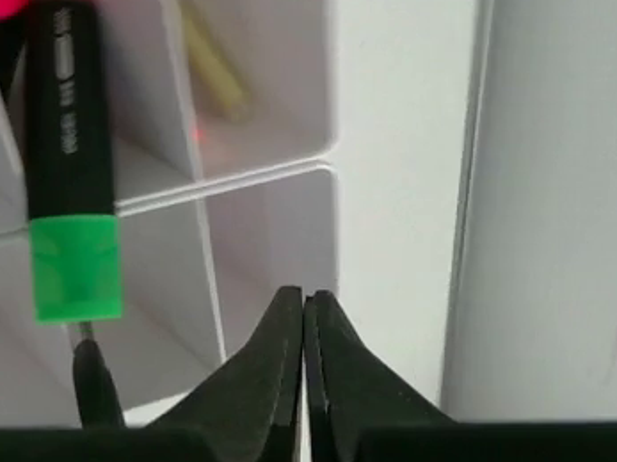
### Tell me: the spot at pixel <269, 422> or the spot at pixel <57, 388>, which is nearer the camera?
Closer: the spot at pixel <269, 422>

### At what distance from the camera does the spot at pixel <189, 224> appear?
Around 25.4 cm.

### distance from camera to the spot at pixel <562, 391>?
It's about 74.8 cm away.

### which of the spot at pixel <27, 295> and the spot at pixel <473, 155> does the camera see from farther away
Farther: the spot at pixel <473, 155>

